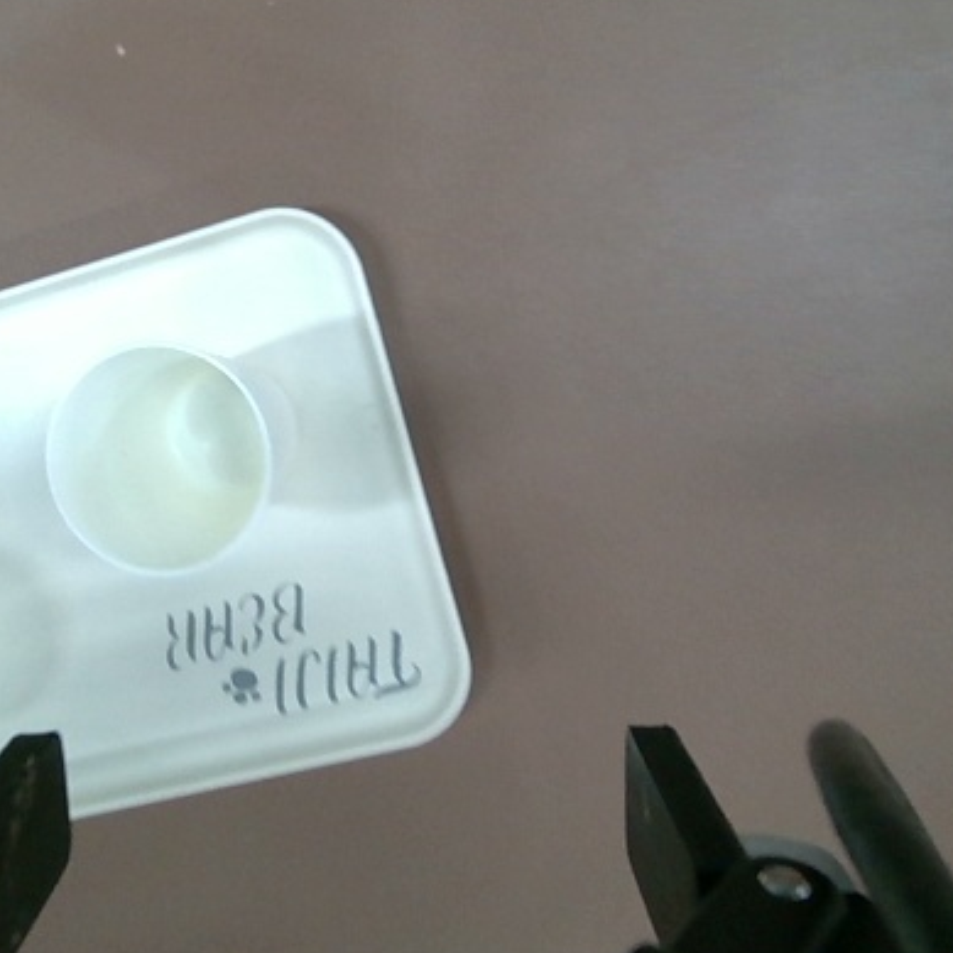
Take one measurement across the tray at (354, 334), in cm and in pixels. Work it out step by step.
Physical span ≈ 22.4 cm
Edge pixels: (2, 294), (154, 798)
Span in the image = sqrt((154 - 2)^2 + (798 - 294)^2) = 526 px
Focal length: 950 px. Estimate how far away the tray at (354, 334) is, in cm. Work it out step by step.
Depth = focal length * physical span / span in the image = 950 * 22.4 / 526 = 40.5 cm
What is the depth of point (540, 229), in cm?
37.1
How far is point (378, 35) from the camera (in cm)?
37.3
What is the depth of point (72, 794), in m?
0.407
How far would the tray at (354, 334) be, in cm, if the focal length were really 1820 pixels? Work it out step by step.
Depth = focal length * physical span / span in the image = 1820 * 22.4 / 526 = 77.5 cm
